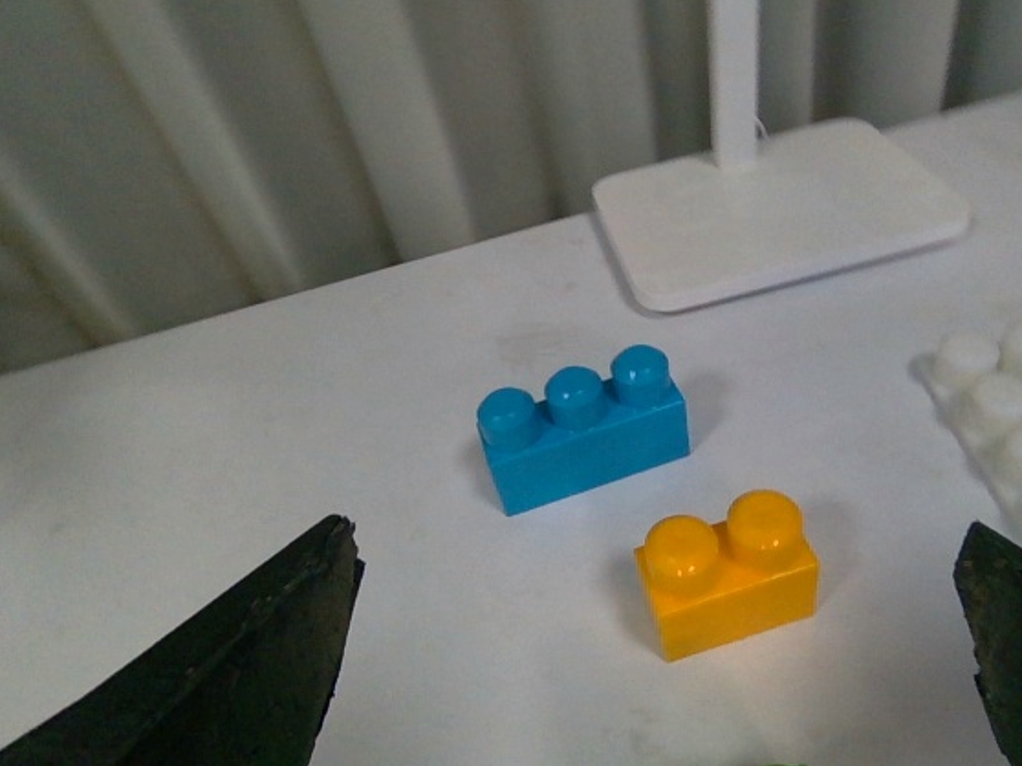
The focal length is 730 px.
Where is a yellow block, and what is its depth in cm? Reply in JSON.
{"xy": [728, 572], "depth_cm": 26.8}
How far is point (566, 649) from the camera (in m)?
0.300
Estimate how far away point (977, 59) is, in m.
0.592
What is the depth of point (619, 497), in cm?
35.1
